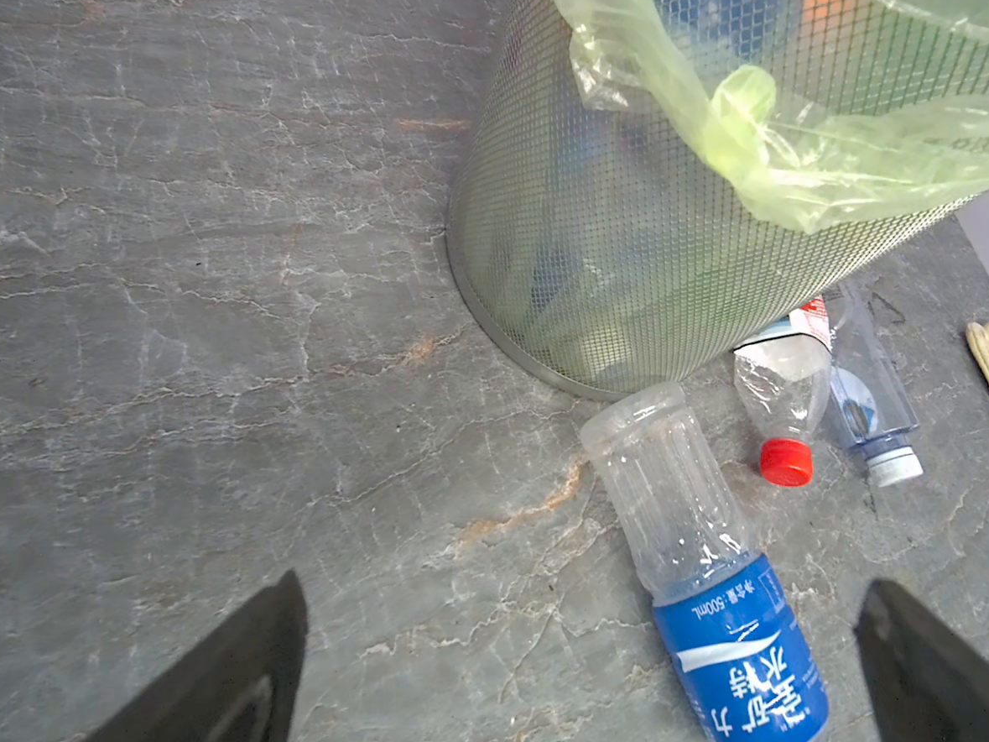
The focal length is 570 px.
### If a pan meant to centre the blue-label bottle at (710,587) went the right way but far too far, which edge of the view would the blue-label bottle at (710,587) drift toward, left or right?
left

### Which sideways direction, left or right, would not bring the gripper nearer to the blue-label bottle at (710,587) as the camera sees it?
left

